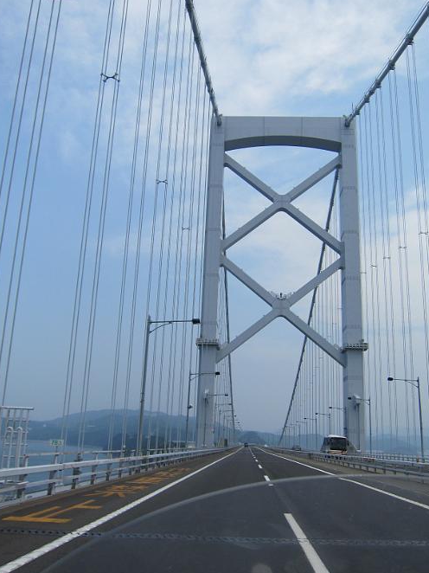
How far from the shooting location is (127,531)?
7.63m

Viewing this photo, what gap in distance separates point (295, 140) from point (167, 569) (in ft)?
163

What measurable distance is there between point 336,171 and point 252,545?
5707cm

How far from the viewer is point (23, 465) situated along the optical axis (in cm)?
1192

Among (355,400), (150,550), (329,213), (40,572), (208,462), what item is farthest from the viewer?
(329,213)

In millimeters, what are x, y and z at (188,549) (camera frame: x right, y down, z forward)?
(-293, 2918, 6447)

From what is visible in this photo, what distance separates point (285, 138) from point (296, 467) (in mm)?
32598

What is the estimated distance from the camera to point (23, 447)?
11889mm

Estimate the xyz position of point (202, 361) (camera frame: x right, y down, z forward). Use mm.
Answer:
(-923, 5939, 46242)

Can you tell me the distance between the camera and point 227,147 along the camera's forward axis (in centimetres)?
5373

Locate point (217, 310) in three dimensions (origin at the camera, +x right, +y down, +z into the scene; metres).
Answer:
(0.25, 1.93, 47.23)

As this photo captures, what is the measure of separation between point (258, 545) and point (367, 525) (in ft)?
8.55

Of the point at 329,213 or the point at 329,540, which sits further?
the point at 329,213

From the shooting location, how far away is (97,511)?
31.8 ft

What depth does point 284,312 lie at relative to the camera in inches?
1842

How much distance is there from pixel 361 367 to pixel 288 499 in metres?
33.4

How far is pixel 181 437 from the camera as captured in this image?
1745 inches

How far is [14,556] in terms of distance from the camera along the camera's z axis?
5.89m

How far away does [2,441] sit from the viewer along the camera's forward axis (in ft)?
35.4

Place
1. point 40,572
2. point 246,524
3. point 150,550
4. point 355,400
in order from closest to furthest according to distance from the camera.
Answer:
point 40,572 → point 150,550 → point 246,524 → point 355,400

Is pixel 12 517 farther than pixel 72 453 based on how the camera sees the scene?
No

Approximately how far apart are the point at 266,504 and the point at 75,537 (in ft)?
16.3

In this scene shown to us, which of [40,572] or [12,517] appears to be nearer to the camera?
[40,572]
